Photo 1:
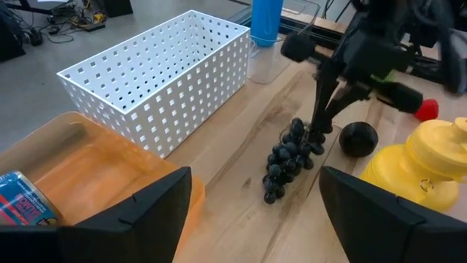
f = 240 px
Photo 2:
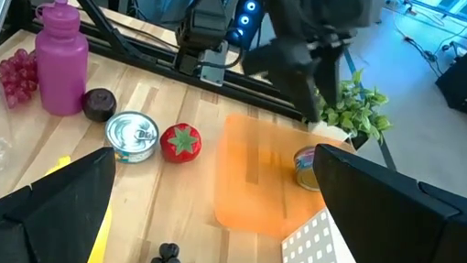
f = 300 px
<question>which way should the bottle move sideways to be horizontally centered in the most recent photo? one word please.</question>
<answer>right</answer>
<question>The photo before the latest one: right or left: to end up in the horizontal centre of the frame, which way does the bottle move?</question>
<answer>left</answer>
